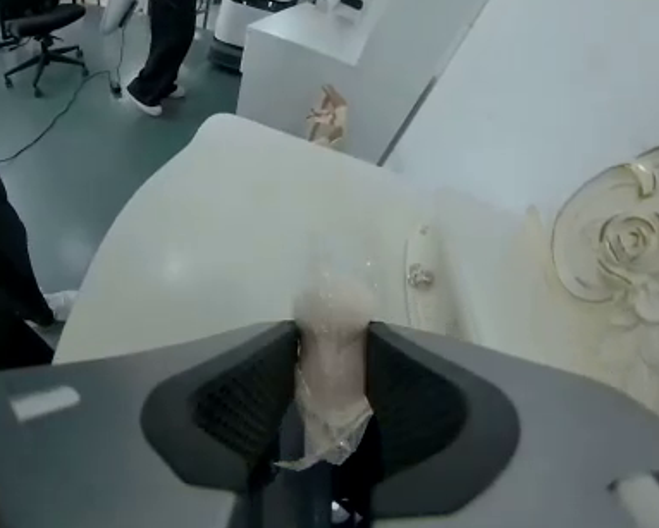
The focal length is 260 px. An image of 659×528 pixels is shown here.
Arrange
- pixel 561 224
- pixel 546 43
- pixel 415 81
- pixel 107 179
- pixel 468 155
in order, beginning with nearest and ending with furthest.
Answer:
pixel 561 224 < pixel 546 43 < pixel 468 155 < pixel 415 81 < pixel 107 179

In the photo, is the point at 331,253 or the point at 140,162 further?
the point at 140,162

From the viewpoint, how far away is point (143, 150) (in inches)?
49.04

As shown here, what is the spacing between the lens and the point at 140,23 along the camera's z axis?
6.092 ft

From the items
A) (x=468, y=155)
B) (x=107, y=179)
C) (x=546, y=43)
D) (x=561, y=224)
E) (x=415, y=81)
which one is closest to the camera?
(x=561, y=224)

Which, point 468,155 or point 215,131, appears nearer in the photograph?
point 215,131

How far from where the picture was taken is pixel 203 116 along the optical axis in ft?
5.034

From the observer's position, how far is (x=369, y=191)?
1.230 ft

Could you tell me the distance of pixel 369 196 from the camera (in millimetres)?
369

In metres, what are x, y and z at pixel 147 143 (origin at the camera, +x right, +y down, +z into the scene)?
(-1.128, -0.676, 1.272)

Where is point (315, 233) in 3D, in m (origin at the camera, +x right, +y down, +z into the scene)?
(-0.017, -0.036, 0.308)

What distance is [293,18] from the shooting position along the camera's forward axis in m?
0.805

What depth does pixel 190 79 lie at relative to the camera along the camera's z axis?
5.476 ft

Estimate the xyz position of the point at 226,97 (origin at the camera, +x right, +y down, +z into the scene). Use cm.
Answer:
(-85.3, -130.0, 171.1)

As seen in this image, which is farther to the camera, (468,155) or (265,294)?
(468,155)

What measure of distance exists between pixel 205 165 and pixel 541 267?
0.421 meters

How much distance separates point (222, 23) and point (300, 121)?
1.797 meters

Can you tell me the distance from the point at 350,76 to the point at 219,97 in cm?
151.8

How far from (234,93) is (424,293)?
224.7 cm

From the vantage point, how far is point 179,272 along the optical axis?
0.765 ft

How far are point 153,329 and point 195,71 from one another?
254.6cm

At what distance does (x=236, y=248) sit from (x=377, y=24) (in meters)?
0.804

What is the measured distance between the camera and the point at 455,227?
0.242 meters
